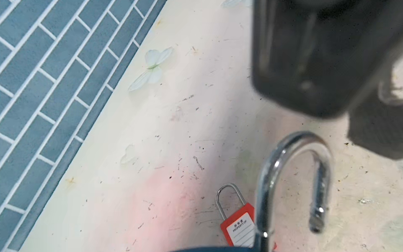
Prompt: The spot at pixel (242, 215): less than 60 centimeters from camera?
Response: Yes

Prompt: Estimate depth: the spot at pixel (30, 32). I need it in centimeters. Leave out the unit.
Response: 52.0

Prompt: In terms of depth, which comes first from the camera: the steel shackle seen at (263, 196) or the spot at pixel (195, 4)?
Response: steel shackle seen at (263, 196)

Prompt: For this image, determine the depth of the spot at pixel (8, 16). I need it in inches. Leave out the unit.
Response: 19.4

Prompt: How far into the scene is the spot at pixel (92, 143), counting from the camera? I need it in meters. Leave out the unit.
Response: 0.550

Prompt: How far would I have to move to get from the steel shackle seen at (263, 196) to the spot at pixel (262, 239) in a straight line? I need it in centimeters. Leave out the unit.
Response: 1.2

